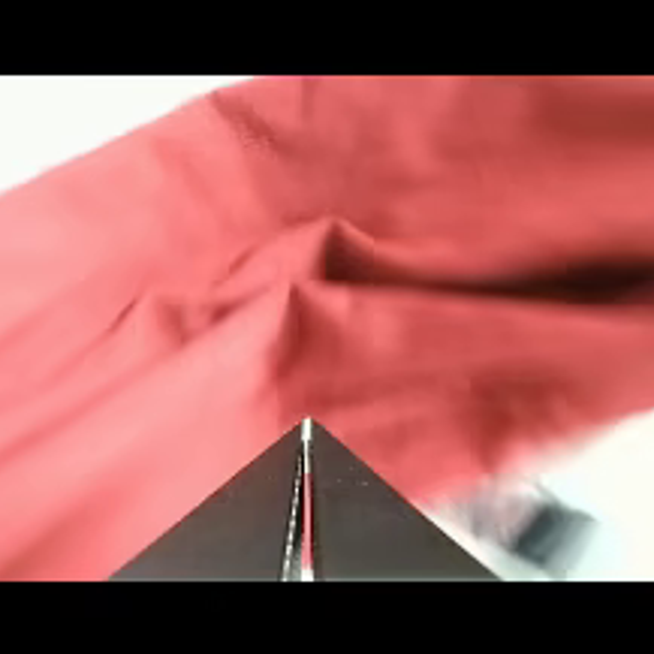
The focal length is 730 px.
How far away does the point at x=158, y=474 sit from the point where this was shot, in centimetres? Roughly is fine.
27cm
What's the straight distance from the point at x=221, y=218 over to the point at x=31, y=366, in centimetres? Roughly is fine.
9cm
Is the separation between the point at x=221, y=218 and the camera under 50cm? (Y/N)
Y
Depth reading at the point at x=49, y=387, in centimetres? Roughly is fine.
25cm
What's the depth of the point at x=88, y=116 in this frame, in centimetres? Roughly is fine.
24cm
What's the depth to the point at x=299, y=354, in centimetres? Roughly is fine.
30cm
